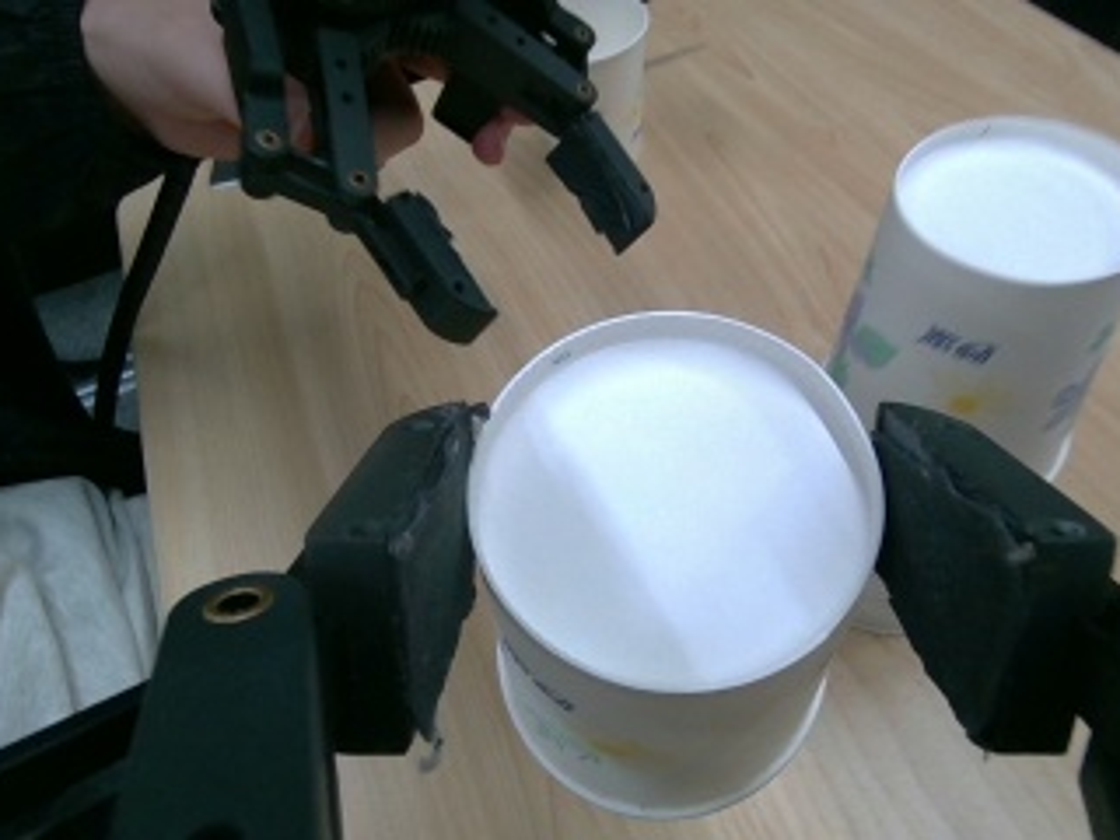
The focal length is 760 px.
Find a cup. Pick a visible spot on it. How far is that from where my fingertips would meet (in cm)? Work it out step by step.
Where the fingertips would meet: at (671, 463), depth ≈ 11.2 cm
Cup: at (1023, 229), depth ≈ 16.1 cm
Ahead = object depth - fingertip depth = 16.1 - 11.2 = 4.9 cm
Right of the fingertips ≈ 7.9 cm
Down from the fingertips ≈ -4.7 cm
Total distance = sqrt(ahead^2 + right^2 + down^2) = sqrt(4.9^2 + 7.9^2 + (-4.7)^2) = 10.4 cm
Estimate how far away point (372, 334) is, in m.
0.397
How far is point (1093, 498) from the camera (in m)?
0.304
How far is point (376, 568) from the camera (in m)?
0.067
